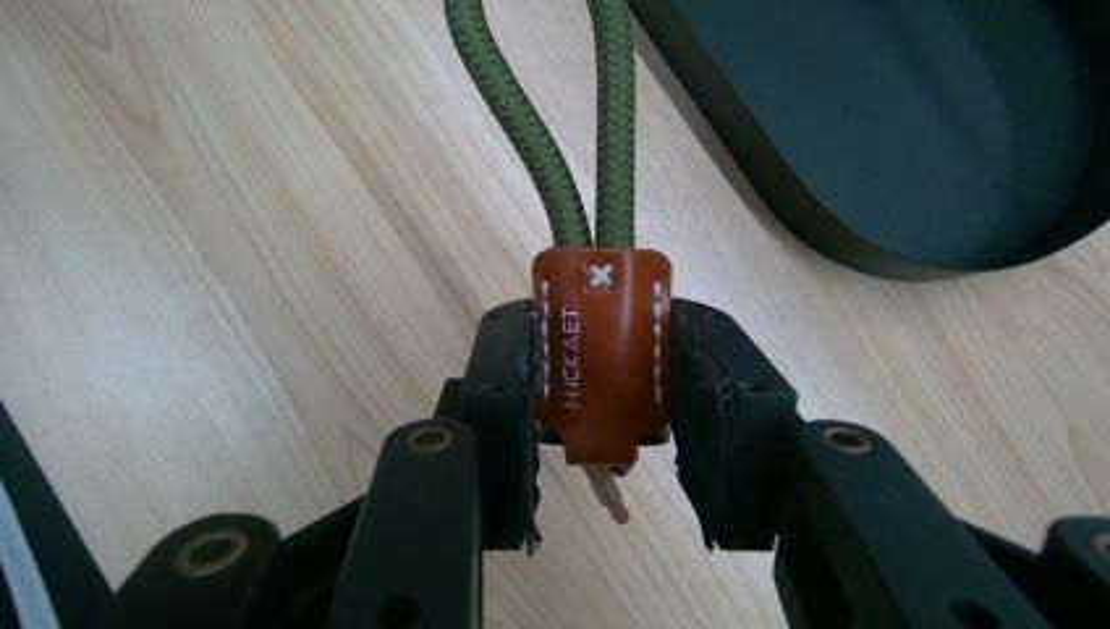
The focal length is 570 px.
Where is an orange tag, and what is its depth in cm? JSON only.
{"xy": [598, 286], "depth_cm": 9.4}
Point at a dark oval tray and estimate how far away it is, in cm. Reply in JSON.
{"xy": [907, 116], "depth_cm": 22.8}
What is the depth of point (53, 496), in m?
0.207
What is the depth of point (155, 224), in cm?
21.7
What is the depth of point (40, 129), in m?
0.219
